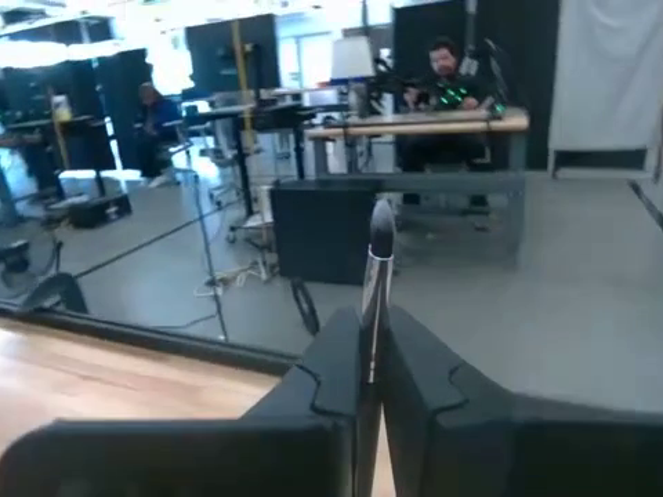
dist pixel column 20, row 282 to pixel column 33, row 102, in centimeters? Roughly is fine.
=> About 244 centimeters
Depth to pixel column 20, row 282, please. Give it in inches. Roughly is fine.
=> About 93 inches
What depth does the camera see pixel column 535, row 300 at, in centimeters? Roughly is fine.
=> About 218 centimeters
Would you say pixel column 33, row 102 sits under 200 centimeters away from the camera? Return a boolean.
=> False
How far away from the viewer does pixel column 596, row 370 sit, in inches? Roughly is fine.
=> About 66 inches
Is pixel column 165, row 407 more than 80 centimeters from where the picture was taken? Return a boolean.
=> False
